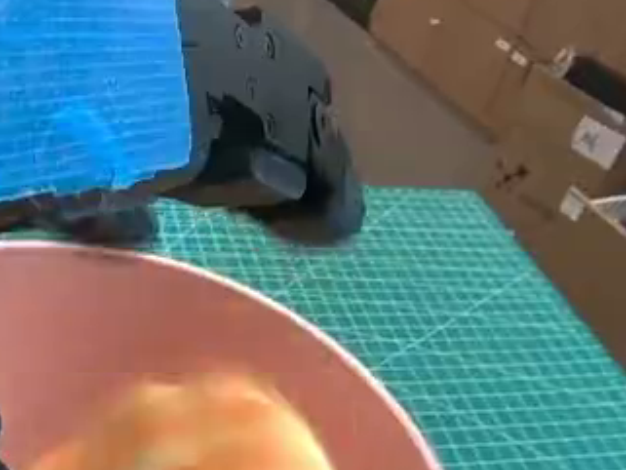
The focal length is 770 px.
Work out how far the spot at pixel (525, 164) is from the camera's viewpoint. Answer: 1.782 m
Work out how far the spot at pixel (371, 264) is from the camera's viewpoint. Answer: 0.456 m
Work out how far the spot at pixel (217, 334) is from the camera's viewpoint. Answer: 0.239 m
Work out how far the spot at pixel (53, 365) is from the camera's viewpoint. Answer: 0.235 m
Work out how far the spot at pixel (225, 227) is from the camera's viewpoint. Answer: 0.448 m
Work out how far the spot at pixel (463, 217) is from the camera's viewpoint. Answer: 0.531 m
